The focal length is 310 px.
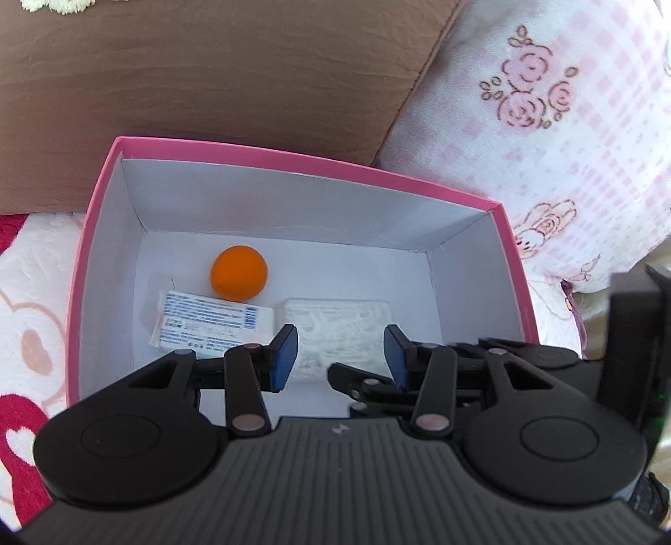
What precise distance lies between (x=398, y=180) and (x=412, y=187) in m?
0.013

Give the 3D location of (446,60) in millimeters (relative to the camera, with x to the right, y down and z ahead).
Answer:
(81, -147, 189)

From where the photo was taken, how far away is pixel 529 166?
0.223 metres

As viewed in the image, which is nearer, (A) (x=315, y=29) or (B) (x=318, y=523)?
(B) (x=318, y=523)

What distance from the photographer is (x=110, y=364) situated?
0.434 ft

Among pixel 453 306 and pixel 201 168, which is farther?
pixel 453 306

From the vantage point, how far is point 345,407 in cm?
23.3

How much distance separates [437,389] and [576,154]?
0.270 m

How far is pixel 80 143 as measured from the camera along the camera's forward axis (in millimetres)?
129

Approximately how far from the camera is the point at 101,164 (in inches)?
5.87

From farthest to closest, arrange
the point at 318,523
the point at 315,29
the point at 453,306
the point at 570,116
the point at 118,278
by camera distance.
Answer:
the point at 453,306
the point at 570,116
the point at 118,278
the point at 315,29
the point at 318,523

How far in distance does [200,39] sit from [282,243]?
0.180 metres

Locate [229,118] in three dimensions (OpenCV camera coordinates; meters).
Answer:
(-0.059, -0.076, 0.150)

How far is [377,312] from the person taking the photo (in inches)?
9.81

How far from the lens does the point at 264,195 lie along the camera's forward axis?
19.9 cm

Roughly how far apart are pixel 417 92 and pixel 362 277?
167 millimetres

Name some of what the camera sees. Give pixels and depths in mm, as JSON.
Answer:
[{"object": "brown cushion", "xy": [210, 84], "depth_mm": 131}]

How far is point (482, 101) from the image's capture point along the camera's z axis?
0.191 meters
